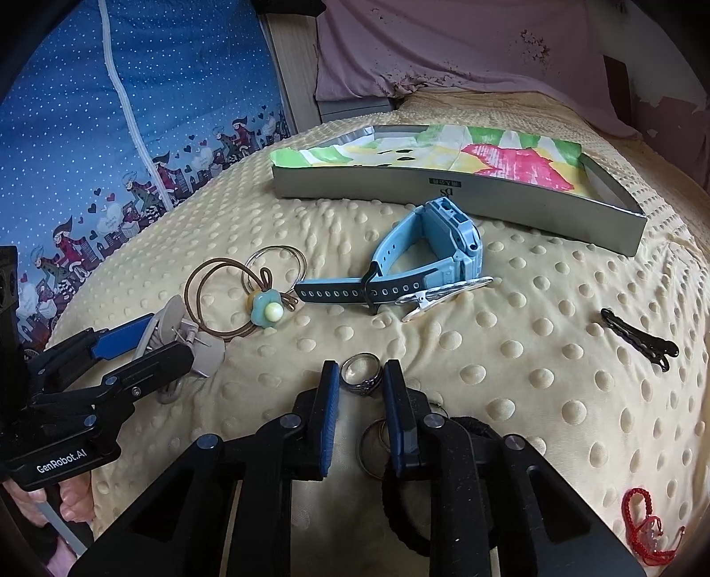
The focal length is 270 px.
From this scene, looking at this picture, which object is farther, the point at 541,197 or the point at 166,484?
the point at 541,197

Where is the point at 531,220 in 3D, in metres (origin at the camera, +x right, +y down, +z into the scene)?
(0.123, -0.055, 0.157)

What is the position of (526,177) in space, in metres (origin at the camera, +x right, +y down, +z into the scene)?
(0.192, -0.138, 0.244)

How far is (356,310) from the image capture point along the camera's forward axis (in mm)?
152

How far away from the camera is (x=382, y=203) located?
0.696ft

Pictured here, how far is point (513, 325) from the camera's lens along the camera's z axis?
11.5 centimetres

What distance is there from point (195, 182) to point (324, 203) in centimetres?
78.9

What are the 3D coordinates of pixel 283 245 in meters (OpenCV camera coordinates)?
(-0.056, -0.041, 0.200)

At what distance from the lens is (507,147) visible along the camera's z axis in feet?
0.99

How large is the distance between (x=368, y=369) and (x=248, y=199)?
0.26 metres

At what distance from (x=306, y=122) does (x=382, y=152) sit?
3.970 feet

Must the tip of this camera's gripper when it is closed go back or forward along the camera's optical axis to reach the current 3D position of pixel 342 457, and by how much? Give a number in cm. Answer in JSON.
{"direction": "back", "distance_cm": 4.0}

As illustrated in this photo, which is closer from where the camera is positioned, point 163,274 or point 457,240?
point 457,240

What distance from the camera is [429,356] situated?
0.382ft

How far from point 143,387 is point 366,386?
0.11 meters

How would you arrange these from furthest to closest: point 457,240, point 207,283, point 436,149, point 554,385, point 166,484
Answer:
point 436,149 → point 207,283 → point 457,240 → point 554,385 → point 166,484

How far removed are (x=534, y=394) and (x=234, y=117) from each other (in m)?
1.15

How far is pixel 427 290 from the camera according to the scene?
0.14m

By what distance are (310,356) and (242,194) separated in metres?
0.27

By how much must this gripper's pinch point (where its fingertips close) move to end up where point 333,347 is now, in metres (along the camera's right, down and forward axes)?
(-0.013, -0.013, 0.004)

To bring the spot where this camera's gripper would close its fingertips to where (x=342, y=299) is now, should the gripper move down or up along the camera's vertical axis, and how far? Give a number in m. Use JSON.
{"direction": "up", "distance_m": 0.037}

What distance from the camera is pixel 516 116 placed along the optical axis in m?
0.61

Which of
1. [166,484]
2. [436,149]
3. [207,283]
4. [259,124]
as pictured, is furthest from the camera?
[259,124]

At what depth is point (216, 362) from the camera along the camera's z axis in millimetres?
136

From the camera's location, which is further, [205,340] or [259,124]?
[259,124]

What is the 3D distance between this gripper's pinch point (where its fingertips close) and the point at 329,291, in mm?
51

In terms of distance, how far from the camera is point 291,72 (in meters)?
1.02
